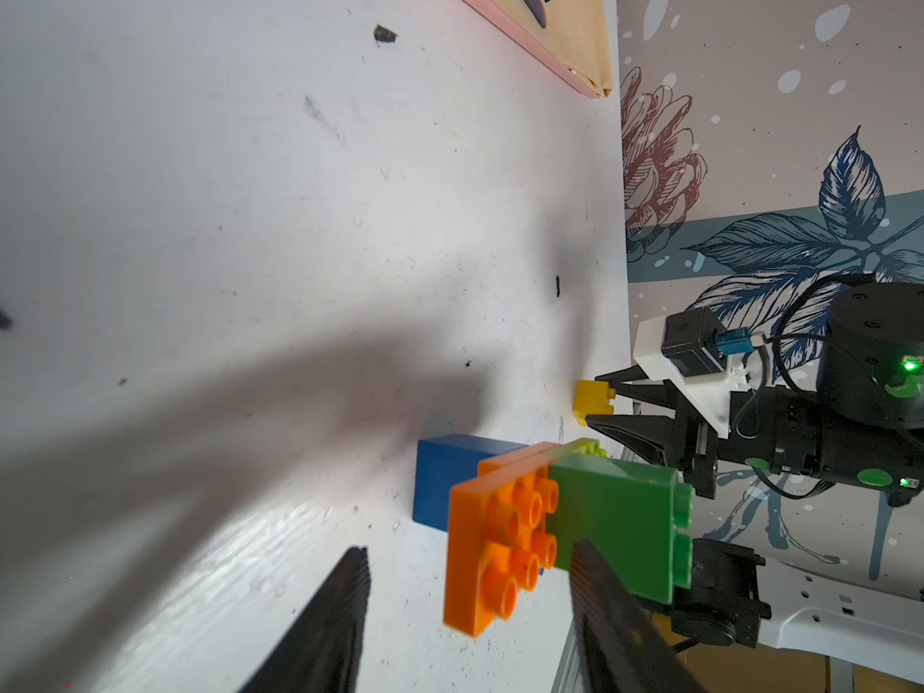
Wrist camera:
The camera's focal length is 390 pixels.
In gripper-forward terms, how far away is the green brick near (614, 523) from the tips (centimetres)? 1.9 centimetres
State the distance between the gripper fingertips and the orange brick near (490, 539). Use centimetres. 0.7 centimetres
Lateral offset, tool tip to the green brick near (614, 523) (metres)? right by 0.045 metres
